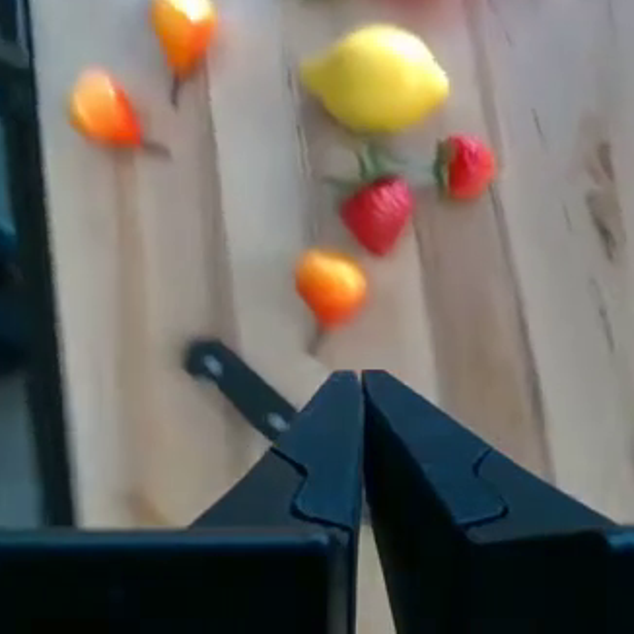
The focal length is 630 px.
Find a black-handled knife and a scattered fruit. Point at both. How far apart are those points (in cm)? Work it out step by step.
Black-handled knife: pixel (214, 364), depth ≈ 28.8 cm
Scattered fruit: pixel (380, 82), depth ≈ 25.3 cm
Offset in the image plane ≈ 13.8 cm
Depth offset = 28.8 − 25.3 = 3.5 cm
Distance = √(offset in the image plane² + depth offset²) = √(13.8² + 3.5²) = 14.2 cm
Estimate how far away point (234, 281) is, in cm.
30.0
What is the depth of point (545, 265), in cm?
27.2
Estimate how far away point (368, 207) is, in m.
0.26
